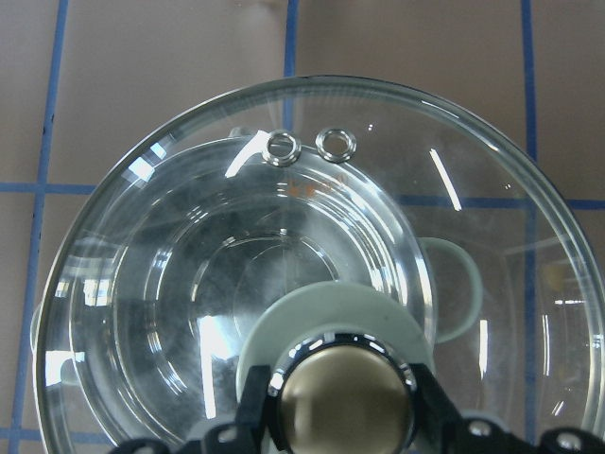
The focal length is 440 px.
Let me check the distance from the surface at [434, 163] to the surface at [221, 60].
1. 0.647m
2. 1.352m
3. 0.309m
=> 3
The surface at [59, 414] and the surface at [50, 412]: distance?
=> 0.004m
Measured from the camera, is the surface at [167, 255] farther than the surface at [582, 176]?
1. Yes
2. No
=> 2
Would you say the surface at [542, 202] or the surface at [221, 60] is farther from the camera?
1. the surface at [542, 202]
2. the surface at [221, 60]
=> 2
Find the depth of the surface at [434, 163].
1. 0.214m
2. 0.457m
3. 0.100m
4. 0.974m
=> 1
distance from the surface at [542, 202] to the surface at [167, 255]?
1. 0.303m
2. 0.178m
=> 2
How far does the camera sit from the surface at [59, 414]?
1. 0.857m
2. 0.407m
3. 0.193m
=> 3
